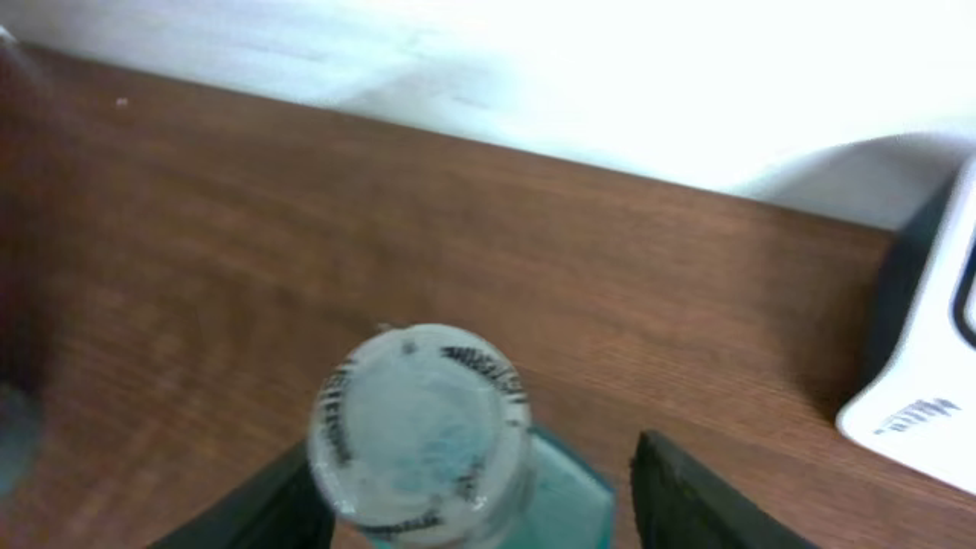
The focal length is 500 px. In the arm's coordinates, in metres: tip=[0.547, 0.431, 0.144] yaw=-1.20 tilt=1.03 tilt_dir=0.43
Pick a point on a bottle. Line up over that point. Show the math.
Bottle: pixel (420, 435)
Spot straight below the gripper: (482, 454)
Gap right in the picture ≈ -0.005 m
Gap up in the picture ≈ -0.005 m, after correcting for the viewing angle (in raw pixels, the point is above the landing spot)
Picture right, in the arm's axes = (cos(yaw), sin(yaw)) = (cos(-1.20), sin(-1.20)) = (0.362, -0.932)
Picture up, in the arm's axes = (-sin(yaw), cos(yaw)) = (0.932, 0.362)
Move = gap right * picture right + gap up * picture up = -0.005 * (0.362, -0.932) + (-0.005) * (0.932, 0.362) = (-0.006, 0.003) m
Target = tip + move = (0.547, 0.431) + (-0.006, 0.003) = (0.541, 0.434) m
Distance to move = sqrt((-0.006)^2 + 0.003^2) = 0.007 m
Lined up to begin with (within 0.02 m)? 0.007 < 0.02, so yes
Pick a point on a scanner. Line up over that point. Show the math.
Scanner: pixel (926, 368)
Spot straight below the gripper: (482, 454)
Gap right in the picture ≈ 0.156 m
Gap up in the picture ≈ 0.049 m
Picture right, in the arm's axes = (cos(yaw), sin(yaw)) = (cos(-1.20), sin(-1.20)) = (0.362, -0.932)
Picture up, in the arm's axes = (-sin(yaw), cos(yaw)) = (0.932, 0.362)
Move = gap right * picture right + gap up * picture up = 0.156 * (0.362, -0.932) + 0.049 * (0.932, 0.362) = (0.102, -0.128) m
Target = tip + move = (0.547, 0.431) + (0.102, -0.128) = (0.649, 0.303) m
Distance to move = sqrt(0.102^2 + (-0.128)^2) = 0.164 m
Lined up to begin with (within 0.02 m)? 0.164 >= 0.02, so no
